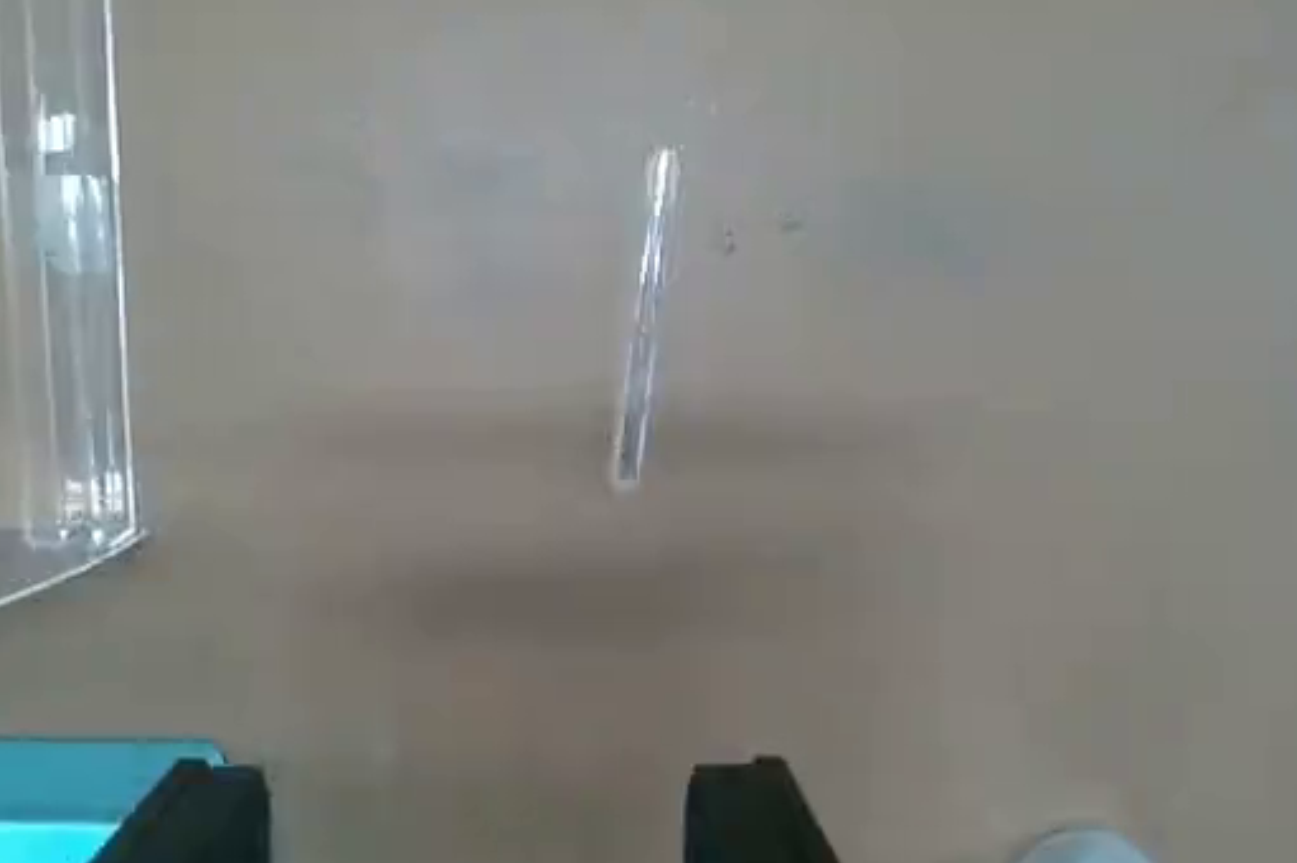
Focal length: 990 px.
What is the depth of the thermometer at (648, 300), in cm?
50.8
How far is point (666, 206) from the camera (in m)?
0.496
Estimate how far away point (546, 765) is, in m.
0.559
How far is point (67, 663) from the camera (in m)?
0.544
